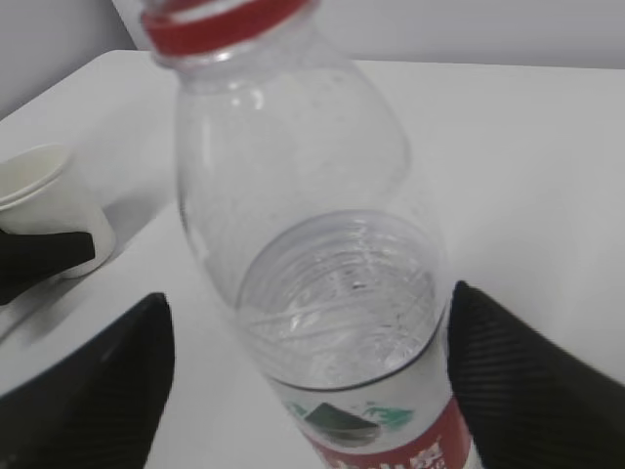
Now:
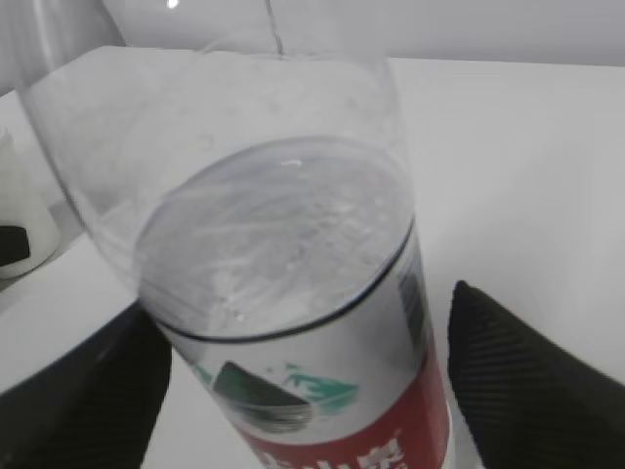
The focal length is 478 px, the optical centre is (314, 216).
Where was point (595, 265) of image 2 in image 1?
[588, 250]
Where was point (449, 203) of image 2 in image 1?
[463, 200]
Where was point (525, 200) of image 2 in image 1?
[529, 196]
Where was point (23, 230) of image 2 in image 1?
[89, 235]
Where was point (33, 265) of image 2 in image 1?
[96, 265]
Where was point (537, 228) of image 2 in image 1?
[539, 220]
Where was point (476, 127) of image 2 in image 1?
[482, 129]
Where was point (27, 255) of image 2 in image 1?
[93, 257]
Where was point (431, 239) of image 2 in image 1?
[449, 232]
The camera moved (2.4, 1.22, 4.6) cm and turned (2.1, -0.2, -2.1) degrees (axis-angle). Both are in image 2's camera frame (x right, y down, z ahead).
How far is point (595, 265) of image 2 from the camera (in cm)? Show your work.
Same point in image 1: (588, 250)
Lens distortion: small
Without the rotation = (588, 250) rotated by (-2.1, 0.2, 2.1) degrees = (589, 278)
Shift in y = 278 − 265 = 13 px
Pixels from centre = 278 − 216 = 62 px
Depth = (focal length × move down − pixels from centre × move ahead) / shift = (478 × 1.22 − 62 × 4.6) / 13 = (583.16 − 285.2) / 13 = 297.96 / 13 = 22.9 cm
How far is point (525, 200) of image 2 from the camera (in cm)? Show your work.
Same point in image 1: (529, 196)
Lens distortion: small
Without the rotation = (529, 196) rotated by (-2.1, 0.2, 2.1) degrees = (531, 221)
Shift in y = 221 − 200 = 21 px
Pixels from centre = 221 − 216 = 5 px
Depth = (focal length × move down − pixels from centre × move ahead) / shift = (478 × 1.22 − 5 × 4.6) / 21 = (583.16 − 23) / 21 = 560.16 / 21 = 26.7 cm
